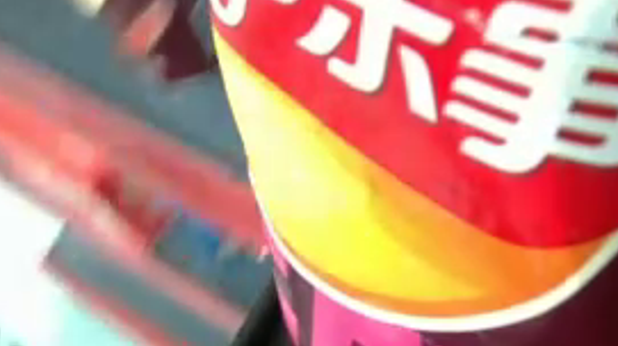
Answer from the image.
Range to the spot at [26, 39] in centimetres? Format: JSON
Answer:
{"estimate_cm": 52.6}
Let me check the distance from the spot at [26, 39] to the spot at [30, 67]. Give it in centimetres. Format: JSON
Answer:
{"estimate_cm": 2.5}
How far does the spot at [87, 35] sit from the spot at [44, 17] in centimetres? Format: JSON
Answer:
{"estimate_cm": 4.1}
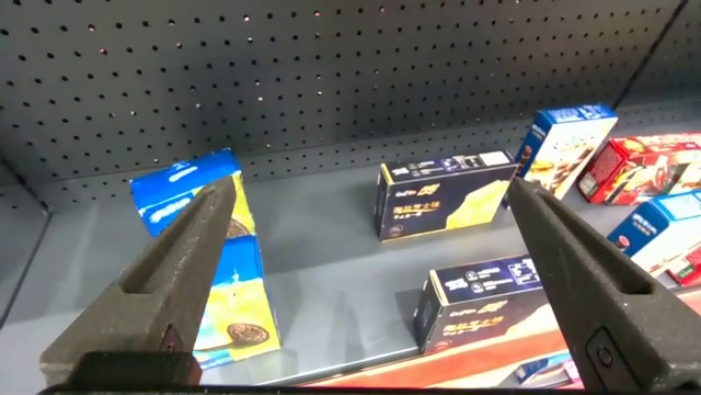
Range to the spot at [194, 110] in centimetres? Format: JSON
Answer:
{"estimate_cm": 43.7}
Let me check the distance from the spot at [654, 103] to the spot at [372, 256]. Give it in centimetres. Format: JSON
Answer:
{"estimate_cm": 57.0}
How far does the spot at [39, 285] sit from the spot at [147, 121] in centimetres? Format: JSON
Answer:
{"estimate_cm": 21.7}
